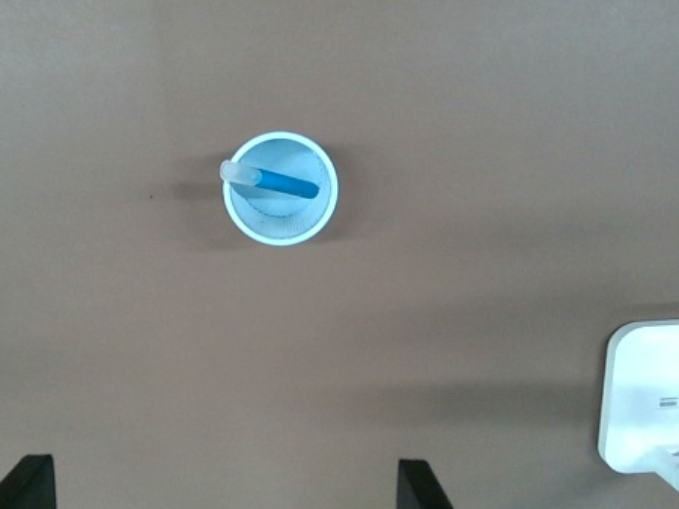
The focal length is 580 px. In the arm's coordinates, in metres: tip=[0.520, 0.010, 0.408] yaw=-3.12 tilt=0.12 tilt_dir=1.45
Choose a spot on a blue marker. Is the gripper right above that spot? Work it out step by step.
Blue marker: pixel (285, 182)
Going straight down, the gripper lands at: (261, 225)
Offset right in the picture ≈ 0.023 m
Offset up in the picture ≈ 0.046 m
Picture right, in the arm's axes = (cos(yaw), sin(yaw)) = (cos(-3.12), sin(-3.12)) = (-1.000, -0.022)
Picture up, in the arm's axes = (-sin(yaw), cos(yaw)) = (0.022, -1.000)
Move = offset right * picture right + offset up * picture up = 0.023 * (-1.000, -0.022) + 0.046 * (0.022, -1.000) = (-0.022, -0.047) m
Goal = tip + move = (0.520, 0.010) + (-0.022, -0.047) = (0.498, -0.037) m
Length of the move = sqrt((-0.022)^2 + (-0.047)^2) = 0.052 m
Lined up (within 0.02 m)? 0.052 >= 0.02, so no
